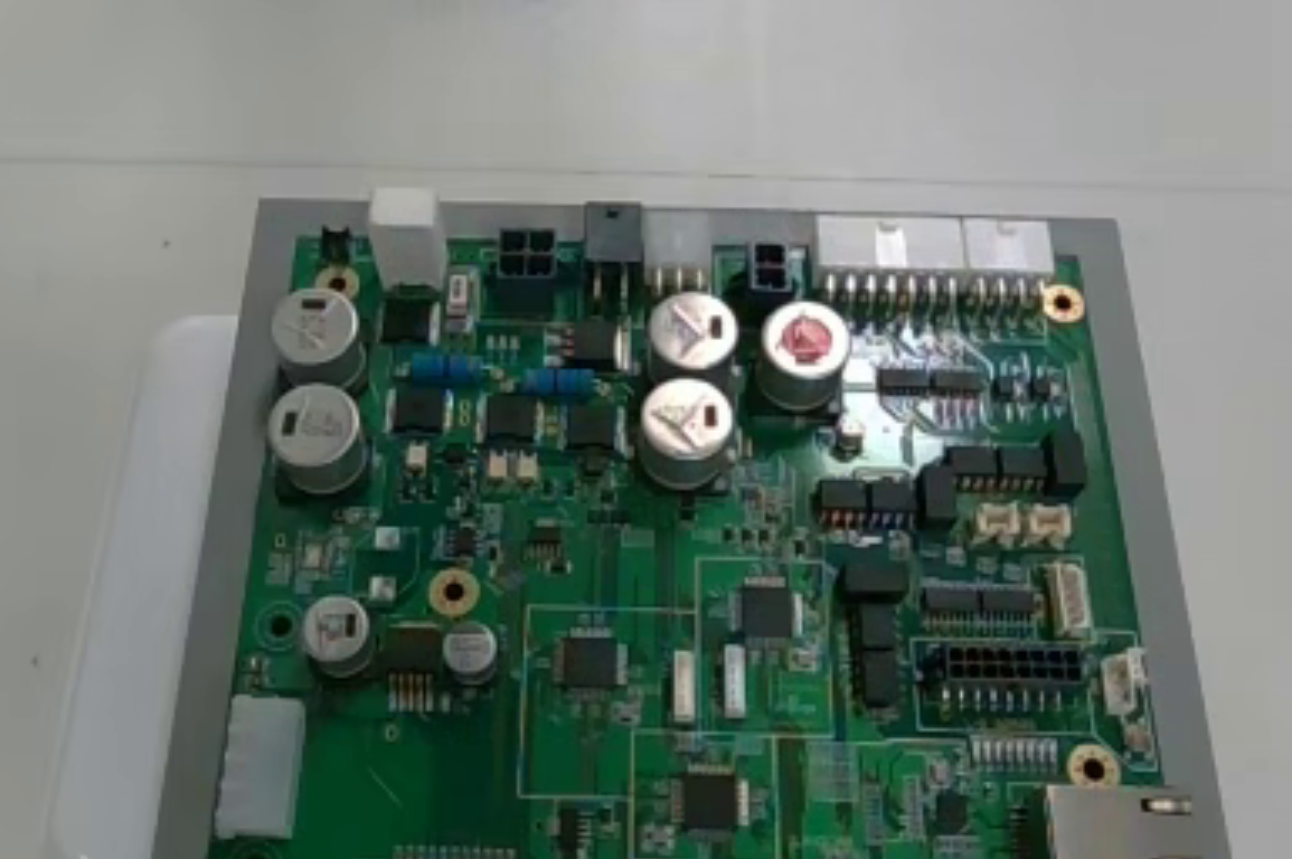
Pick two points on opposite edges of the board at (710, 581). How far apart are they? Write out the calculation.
Real size ≈ 17.1 cm
Endpoints: (249, 563), (1134, 599)
Size in the image = √((1134 - 249)² + (599 - 563)²) = 886 px
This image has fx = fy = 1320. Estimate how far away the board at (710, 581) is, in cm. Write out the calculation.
Depth = focal length × real size / size in the image = 1320 × 17.1 / 886 = 25.5 cm
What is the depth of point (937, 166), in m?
0.474
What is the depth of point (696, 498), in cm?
26.4
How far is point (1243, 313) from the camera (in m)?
0.443
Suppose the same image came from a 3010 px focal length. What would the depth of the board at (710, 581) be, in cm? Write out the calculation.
Depth = focal length × real size / size in the image = 3010 × 17.1 / 886 = 58.1 cm
